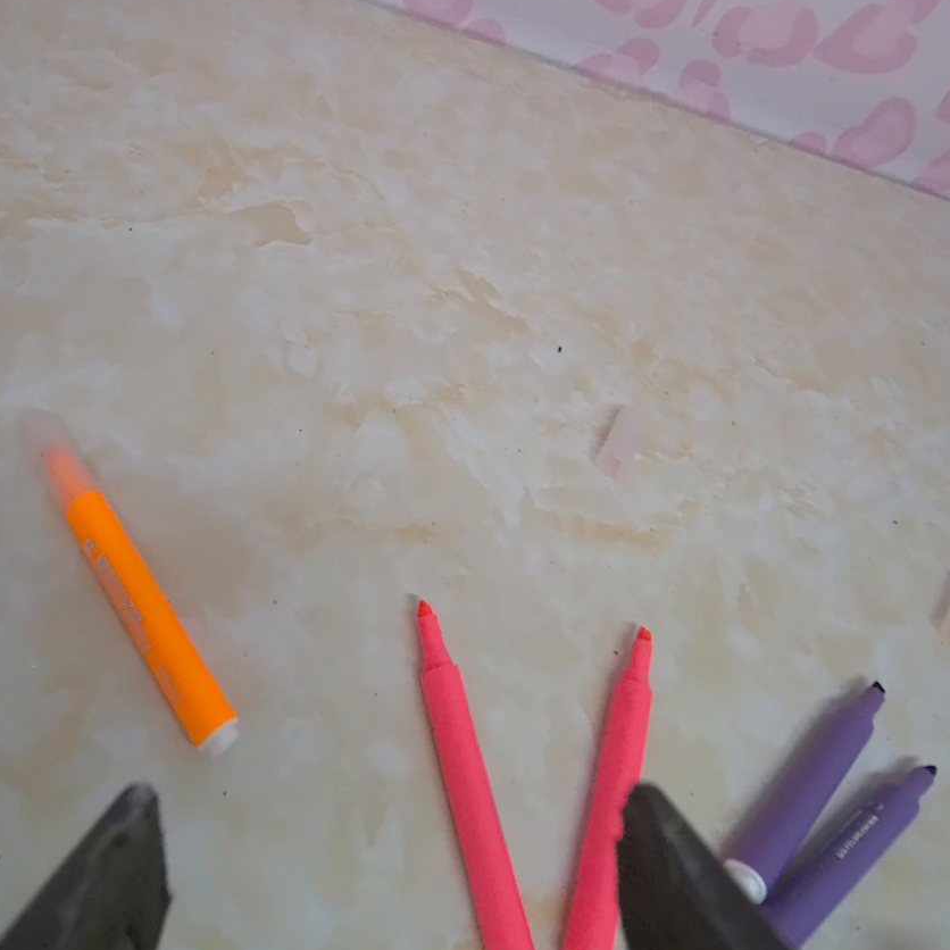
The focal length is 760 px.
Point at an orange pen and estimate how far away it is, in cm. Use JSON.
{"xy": [190, 689], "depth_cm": 25.4}
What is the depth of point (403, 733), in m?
0.279
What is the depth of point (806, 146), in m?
0.636
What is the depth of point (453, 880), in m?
0.258
